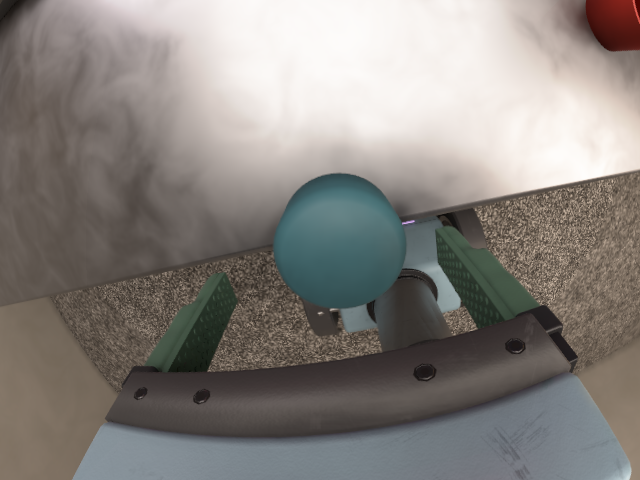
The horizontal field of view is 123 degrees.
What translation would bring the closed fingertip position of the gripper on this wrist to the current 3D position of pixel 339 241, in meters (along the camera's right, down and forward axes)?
(0.006, -0.014, 0.017)

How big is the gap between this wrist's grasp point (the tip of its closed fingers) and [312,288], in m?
0.039

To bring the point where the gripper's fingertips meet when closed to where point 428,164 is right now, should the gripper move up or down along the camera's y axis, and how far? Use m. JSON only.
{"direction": "up", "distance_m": 0.069}

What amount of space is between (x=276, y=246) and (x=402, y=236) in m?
0.077

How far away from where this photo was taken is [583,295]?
46.83 inches

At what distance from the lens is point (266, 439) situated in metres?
0.047

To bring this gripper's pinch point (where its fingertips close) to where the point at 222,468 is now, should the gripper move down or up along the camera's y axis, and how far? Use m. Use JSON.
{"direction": "down", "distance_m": 0.027}

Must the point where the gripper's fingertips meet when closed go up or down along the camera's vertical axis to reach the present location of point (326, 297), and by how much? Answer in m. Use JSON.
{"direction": "down", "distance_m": 0.022}

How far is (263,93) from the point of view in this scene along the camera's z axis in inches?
7.33

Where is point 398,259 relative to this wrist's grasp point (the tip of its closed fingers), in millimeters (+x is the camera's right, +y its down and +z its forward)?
(43, -2, 26)

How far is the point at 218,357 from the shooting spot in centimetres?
139.0

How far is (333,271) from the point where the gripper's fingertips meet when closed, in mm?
26

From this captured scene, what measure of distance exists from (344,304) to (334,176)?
8.5 cm

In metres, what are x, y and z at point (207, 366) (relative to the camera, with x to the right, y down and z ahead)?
(-0.048, 0.054, 0.114)

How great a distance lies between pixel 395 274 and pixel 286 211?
0.257 feet

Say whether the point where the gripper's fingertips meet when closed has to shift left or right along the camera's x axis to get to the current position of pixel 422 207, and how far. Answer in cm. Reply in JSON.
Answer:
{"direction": "right", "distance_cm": 7.2}

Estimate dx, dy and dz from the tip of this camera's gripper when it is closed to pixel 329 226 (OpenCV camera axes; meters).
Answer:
(0.000, -0.022, 0.016)

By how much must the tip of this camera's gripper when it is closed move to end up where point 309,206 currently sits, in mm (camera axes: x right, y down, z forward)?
(-11, -33, 16)

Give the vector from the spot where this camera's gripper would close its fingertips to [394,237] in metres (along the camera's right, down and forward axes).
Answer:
(0.039, -0.016, 0.020)

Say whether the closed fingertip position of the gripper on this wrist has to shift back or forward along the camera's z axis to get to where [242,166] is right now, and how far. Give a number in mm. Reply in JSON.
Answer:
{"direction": "forward", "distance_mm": 56}
